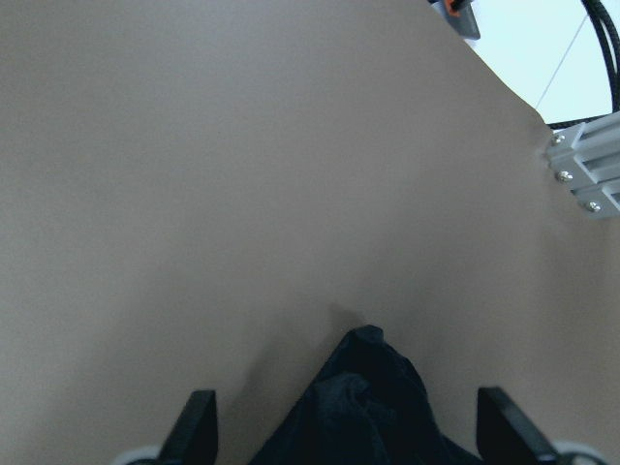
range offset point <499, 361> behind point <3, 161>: 3 inches.
